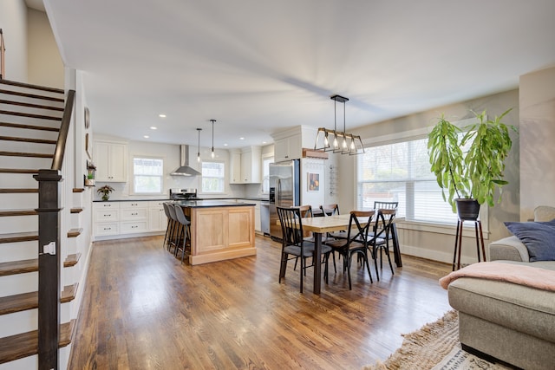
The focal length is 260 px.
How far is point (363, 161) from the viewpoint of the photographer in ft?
17.9

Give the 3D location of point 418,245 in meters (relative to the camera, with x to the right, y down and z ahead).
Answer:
(2.46, 1.06, 4.47)

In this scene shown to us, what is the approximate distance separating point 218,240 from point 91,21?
3.27 m

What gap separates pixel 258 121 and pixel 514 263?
13.6 feet

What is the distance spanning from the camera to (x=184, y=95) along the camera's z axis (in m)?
3.63

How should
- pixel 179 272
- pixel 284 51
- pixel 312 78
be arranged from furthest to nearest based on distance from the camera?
pixel 179 272 → pixel 312 78 → pixel 284 51

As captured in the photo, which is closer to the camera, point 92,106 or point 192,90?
point 192,90

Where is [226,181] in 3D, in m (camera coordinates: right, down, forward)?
(-1.66, -0.11, 8.36)

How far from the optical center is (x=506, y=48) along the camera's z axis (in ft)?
8.04

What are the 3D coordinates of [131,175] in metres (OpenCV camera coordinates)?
(-3.88, -0.25, 6.79)

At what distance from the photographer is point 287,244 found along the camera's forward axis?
328 centimetres

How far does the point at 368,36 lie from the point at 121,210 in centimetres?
625

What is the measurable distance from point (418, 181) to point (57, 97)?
5721mm

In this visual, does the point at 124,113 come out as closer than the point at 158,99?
No

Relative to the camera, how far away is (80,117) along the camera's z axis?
3.03 metres

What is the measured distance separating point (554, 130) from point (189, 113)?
4958mm

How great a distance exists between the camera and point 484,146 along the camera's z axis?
3.09 metres

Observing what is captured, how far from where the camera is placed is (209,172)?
8078mm

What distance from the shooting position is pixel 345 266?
11.5ft

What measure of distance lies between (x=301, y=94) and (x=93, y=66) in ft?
8.13

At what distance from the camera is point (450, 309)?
2.47m

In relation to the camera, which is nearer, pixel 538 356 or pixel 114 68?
pixel 538 356

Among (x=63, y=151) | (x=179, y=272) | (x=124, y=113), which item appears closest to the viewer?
(x=63, y=151)
